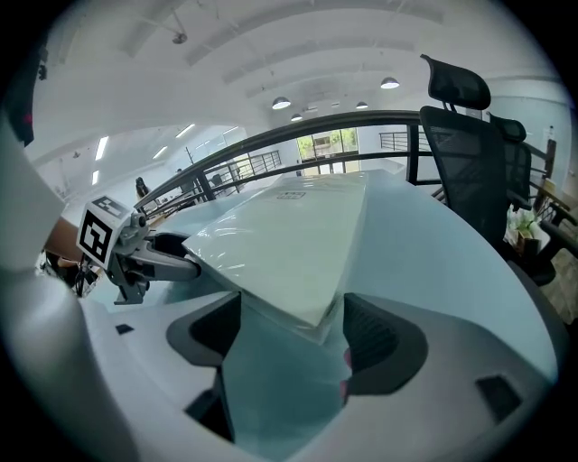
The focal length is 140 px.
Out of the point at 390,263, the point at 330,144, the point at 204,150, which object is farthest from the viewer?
the point at 330,144

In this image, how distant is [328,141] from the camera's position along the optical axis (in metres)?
6.319

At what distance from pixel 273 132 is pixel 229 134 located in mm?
5483

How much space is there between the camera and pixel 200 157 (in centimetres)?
503.5

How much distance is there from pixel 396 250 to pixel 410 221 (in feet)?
0.286

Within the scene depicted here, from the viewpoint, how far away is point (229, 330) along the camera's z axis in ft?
0.230

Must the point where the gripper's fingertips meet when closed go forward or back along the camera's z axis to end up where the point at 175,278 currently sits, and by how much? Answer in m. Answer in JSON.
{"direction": "forward", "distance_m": 0.028}

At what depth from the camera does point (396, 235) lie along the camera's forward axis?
0.173m

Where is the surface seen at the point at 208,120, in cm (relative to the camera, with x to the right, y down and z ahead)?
(-210.6, -279.0, 268.8)

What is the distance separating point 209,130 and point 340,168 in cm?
691.8

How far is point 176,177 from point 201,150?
5.634 metres

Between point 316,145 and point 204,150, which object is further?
point 316,145

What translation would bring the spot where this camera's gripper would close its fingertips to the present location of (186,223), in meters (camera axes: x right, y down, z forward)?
(-0.443, -0.069, 0.408)

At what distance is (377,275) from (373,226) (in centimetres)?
9.9

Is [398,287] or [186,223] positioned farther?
[186,223]

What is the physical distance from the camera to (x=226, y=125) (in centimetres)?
335.5

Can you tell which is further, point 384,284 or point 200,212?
point 200,212

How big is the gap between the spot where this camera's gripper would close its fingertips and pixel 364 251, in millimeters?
124

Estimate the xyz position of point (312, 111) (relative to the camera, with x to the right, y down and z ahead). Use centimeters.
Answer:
(102.9, -514.2, 490.8)

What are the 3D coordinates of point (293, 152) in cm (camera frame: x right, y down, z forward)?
(22.8, -405.3, 677.7)

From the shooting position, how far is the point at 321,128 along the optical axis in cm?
60.9

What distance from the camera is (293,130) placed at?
0.635 m

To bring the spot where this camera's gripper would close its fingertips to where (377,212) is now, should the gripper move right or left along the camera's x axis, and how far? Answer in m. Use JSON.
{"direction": "right", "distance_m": 0.179}

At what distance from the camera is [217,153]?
0.778m

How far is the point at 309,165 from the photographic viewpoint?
0.757 metres

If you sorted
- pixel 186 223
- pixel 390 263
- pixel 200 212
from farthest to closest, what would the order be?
pixel 200 212 → pixel 186 223 → pixel 390 263

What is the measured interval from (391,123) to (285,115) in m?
6.613
